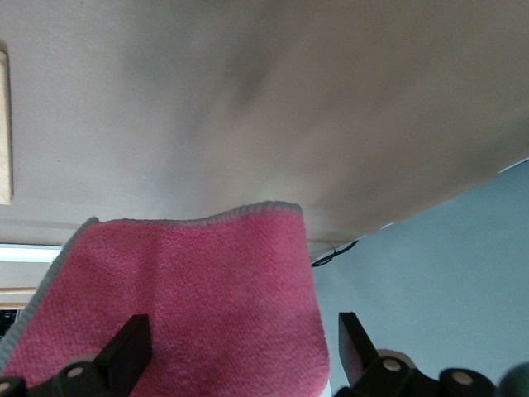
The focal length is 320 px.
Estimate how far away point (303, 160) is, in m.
0.53
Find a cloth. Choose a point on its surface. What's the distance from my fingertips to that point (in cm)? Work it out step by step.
Where the fingertips would meet: pixel (245, 316), depth ≈ 16.4 cm
Cloth: pixel (223, 285), depth ≈ 18.1 cm
Forward = object depth − fingertip depth = 18.1 − 16.4 = 1.7 cm
Right of the fingertips ≈ -1.4 cm
Down from the fingertips ≈ -1.1 cm
Total distance = √(forward² + right² + down²) = √(1.7² + (-1.4)² + (-1.1)²) = 2.5 cm
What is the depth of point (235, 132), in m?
0.45
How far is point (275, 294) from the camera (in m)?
0.17
